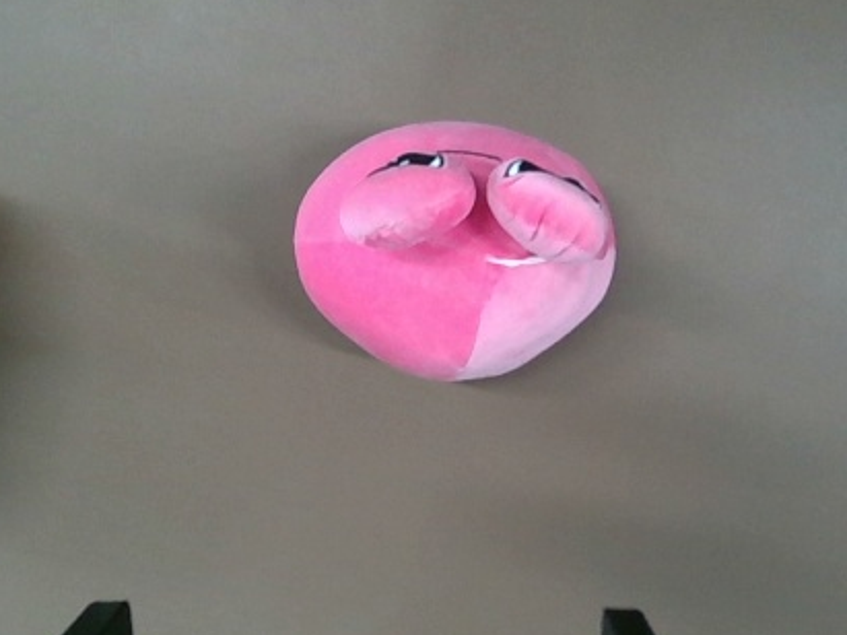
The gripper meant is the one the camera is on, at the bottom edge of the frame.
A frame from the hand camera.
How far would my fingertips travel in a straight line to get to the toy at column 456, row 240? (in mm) Right now, the toy at column 456, row 240 is 247 mm from the gripper tips.
